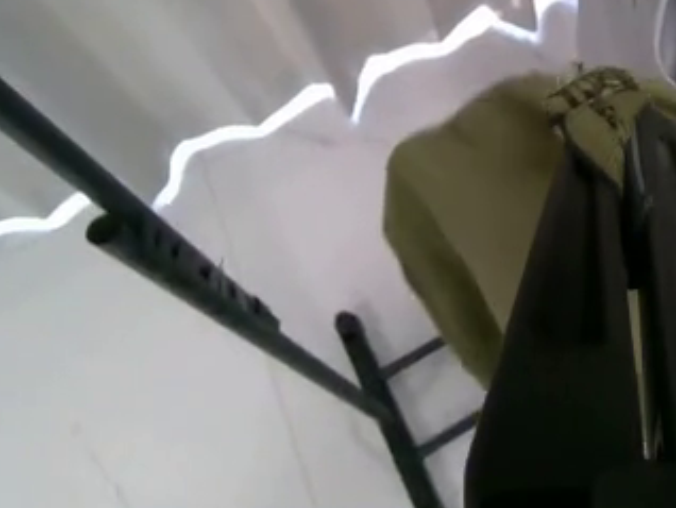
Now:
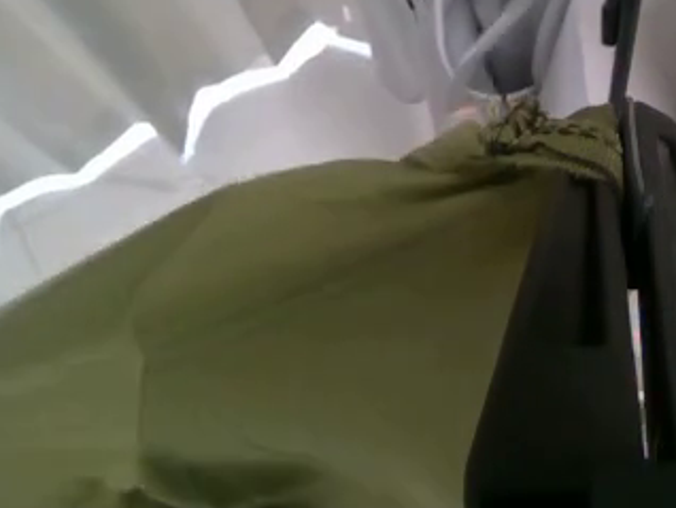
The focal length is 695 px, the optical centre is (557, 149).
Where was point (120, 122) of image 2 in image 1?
[300, 80]
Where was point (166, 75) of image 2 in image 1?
[345, 40]
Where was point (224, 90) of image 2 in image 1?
[391, 60]
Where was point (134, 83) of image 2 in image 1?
[321, 45]
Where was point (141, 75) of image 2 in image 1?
[326, 38]
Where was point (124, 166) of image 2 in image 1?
[298, 122]
